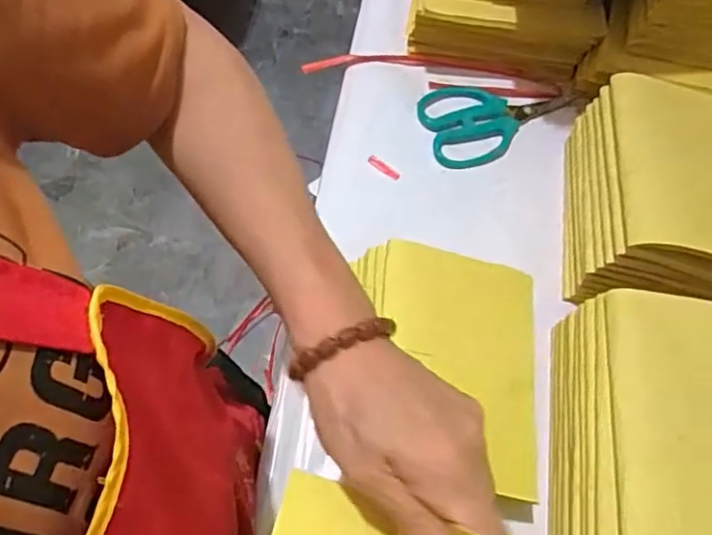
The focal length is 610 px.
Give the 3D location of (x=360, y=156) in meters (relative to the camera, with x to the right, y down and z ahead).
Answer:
(0.003, -0.130, 0.716)

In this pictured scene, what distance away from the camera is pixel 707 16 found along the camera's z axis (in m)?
0.495

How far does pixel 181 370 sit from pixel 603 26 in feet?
1.603

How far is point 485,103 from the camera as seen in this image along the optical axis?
0.590 m

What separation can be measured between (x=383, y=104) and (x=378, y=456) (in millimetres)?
471

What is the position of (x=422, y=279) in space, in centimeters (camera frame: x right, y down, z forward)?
(4.6, 0.8, 44.5)

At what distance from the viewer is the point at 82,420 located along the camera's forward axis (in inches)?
7.24

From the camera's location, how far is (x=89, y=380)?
19.0 centimetres

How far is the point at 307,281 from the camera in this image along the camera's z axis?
28.1 centimetres

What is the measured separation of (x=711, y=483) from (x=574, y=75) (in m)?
0.381

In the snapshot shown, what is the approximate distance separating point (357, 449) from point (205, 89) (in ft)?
0.625

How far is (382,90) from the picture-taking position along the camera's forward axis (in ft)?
2.082

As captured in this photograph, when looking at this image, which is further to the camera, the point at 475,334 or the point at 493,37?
the point at 493,37

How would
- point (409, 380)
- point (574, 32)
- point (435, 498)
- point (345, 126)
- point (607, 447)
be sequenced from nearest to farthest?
1. point (435, 498)
2. point (409, 380)
3. point (607, 447)
4. point (574, 32)
5. point (345, 126)

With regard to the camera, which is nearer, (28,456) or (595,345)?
(28,456)

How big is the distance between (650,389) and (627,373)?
0.055ft

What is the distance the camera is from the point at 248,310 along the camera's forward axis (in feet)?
4.679

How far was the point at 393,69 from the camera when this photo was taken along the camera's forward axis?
0.607m

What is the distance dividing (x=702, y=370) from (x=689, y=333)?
24 millimetres

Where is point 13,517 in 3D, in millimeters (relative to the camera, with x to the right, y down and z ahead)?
(-96, 70, 164)

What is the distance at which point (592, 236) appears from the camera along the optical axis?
1.568 feet

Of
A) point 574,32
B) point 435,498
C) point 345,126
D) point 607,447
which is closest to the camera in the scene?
point 435,498

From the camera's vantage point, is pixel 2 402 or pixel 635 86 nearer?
pixel 2 402
